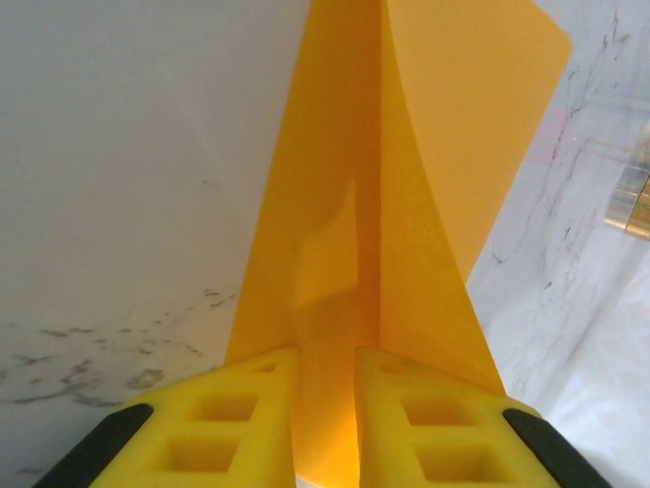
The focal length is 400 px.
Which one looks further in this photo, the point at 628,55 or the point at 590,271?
the point at 590,271

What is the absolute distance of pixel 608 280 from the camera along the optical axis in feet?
1.653

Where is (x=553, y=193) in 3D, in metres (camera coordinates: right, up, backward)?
(0.102, 0.022, -0.176)

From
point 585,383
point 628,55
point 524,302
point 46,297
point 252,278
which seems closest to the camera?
point 46,297

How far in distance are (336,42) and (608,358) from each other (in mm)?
723

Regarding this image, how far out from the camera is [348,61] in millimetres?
64

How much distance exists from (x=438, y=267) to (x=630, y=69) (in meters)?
0.174

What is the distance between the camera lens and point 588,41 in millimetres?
131

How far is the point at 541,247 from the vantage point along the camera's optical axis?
20.2 centimetres

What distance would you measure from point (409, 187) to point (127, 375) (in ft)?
0.194

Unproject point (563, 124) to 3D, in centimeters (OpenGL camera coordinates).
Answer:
(9.0, 4.4, -14.8)

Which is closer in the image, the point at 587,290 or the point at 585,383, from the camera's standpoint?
the point at 587,290

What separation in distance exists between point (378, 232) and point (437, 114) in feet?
0.098

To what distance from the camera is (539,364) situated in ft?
1.288

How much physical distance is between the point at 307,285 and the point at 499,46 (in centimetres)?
7.3

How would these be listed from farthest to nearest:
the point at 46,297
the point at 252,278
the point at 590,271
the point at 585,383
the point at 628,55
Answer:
the point at 585,383 > the point at 590,271 > the point at 628,55 > the point at 252,278 > the point at 46,297

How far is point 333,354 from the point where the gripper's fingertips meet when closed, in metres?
0.003

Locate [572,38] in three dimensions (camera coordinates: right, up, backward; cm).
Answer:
(7.7, 6.3, -12.1)

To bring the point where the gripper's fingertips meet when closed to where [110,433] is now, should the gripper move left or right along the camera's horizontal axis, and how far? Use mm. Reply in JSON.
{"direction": "left", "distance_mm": 31}

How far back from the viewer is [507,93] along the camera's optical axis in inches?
4.22

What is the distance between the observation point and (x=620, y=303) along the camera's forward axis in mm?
611

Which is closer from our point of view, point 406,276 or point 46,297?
point 46,297

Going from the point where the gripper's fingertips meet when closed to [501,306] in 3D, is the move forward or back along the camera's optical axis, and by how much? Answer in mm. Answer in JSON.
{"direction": "forward", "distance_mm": 101}

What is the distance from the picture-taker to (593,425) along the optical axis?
0.589 metres

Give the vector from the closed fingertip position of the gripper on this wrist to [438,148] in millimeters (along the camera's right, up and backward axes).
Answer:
(27, 52, 0)

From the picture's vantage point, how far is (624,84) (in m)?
0.180

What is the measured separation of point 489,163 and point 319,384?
8.0 cm
